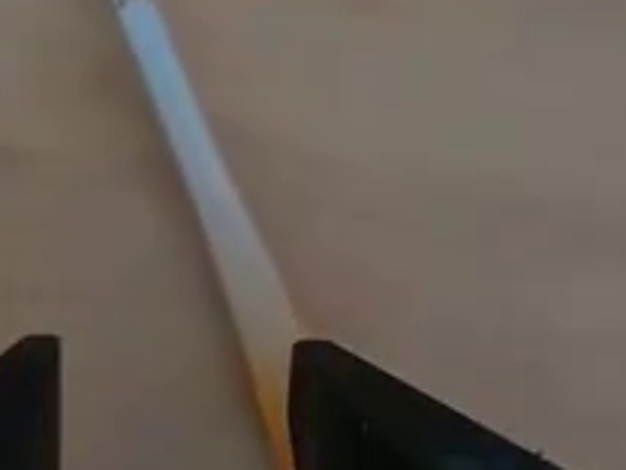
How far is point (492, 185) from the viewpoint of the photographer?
132 millimetres

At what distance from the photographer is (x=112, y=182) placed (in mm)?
120

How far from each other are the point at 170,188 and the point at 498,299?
45 mm

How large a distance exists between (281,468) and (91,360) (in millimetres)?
28

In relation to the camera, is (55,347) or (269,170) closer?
(55,347)

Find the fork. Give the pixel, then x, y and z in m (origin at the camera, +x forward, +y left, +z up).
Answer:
[121,1], at (0.117, 0.023, 0.029)

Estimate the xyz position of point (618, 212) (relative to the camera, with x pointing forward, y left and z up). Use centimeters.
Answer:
(13.6, -3.8, 0.3)

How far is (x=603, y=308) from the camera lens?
13.7cm

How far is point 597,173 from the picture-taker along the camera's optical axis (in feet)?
0.443

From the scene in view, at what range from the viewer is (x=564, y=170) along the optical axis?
134mm

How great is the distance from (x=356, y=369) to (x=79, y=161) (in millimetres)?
44

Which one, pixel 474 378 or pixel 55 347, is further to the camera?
pixel 474 378

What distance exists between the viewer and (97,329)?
12.1cm

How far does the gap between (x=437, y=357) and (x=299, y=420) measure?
34mm

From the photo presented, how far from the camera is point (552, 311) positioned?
0.444 ft

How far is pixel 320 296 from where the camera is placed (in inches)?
5.02

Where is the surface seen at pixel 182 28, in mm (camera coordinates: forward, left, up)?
(120, 16, 26)
